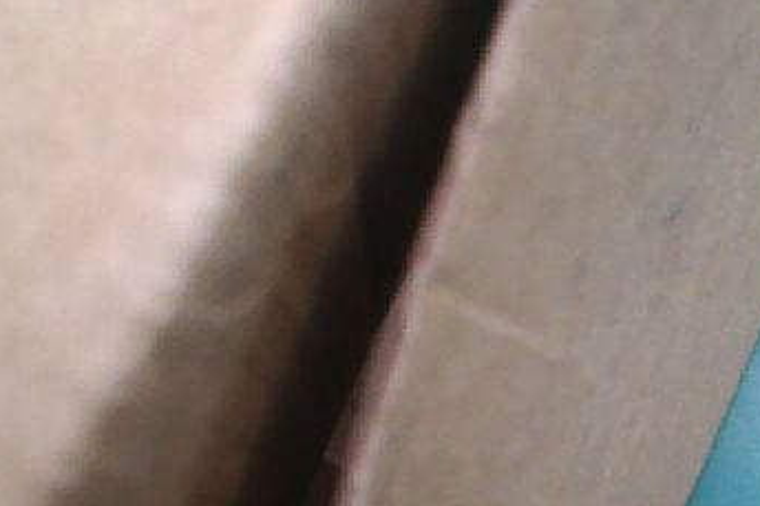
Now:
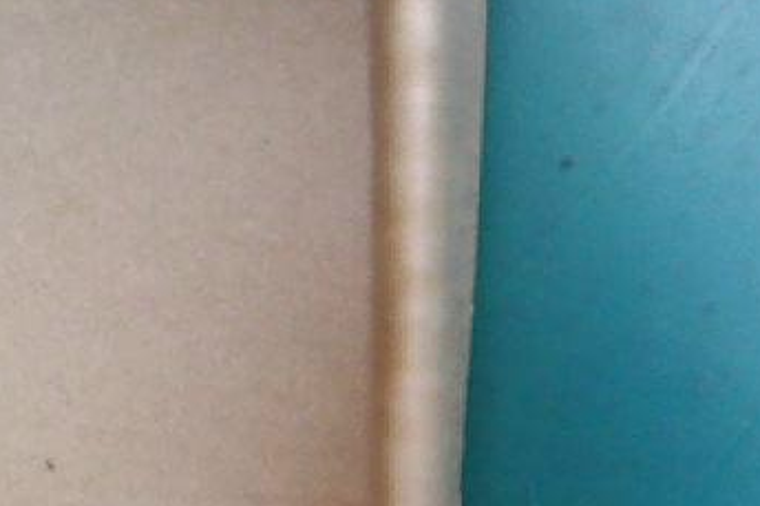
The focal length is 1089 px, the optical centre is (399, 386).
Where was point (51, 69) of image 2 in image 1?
out of view
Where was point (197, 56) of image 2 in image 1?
out of view
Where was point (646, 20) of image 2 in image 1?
out of view
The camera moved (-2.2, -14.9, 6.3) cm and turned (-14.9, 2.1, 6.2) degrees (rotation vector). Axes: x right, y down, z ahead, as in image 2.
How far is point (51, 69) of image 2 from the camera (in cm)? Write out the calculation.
Match in image 1: out of view, so can't triangulate
Depth by eye ≈ 17.5 cm
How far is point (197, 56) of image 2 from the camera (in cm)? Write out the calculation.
Match in image 1: out of view, so can't triangulate
Depth by eye ≈ 17.1 cm
